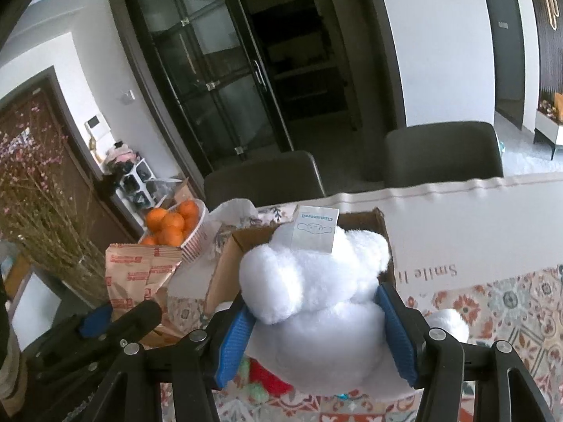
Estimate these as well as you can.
Any idea how wide the white label at (315,224) is in cm? A rough figure will do. ~2 centimetres.
I'd like to know which is nearer the camera: the cardboard box at (224,288) or the white plush toy at (317,334). The white plush toy.
What is the depth value of the white label at (315,224) in cm? A rough figure will do. ~11 centimetres.
